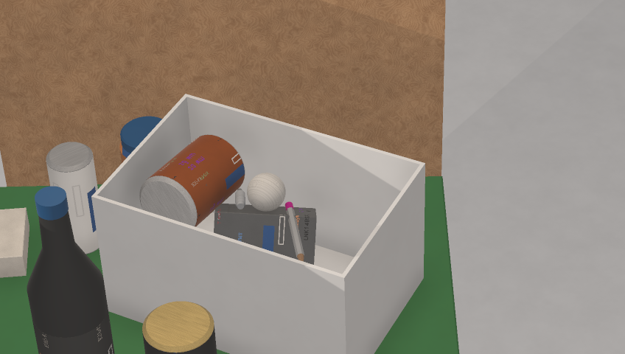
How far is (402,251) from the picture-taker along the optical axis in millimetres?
1859

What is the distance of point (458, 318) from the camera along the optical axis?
310.0cm

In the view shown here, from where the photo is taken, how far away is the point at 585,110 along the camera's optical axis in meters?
3.563

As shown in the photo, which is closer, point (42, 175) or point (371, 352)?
point (371, 352)

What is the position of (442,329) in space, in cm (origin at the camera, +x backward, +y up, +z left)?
(-189.1, -16.9, -14.4)

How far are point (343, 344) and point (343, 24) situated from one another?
0.514 meters

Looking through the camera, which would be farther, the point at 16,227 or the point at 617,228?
the point at 617,228

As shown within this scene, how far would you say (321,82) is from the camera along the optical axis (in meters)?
2.193

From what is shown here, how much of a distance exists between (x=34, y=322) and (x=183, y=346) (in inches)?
5.99

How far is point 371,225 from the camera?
1937mm

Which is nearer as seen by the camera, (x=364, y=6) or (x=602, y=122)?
(x=364, y=6)

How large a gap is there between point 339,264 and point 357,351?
182mm

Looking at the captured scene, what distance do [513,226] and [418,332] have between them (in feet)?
4.684

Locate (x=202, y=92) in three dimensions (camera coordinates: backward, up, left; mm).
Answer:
(-2203, 109, 142)

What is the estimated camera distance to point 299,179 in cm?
194.7

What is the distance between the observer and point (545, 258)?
3.217 meters

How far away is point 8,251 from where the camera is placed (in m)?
1.964
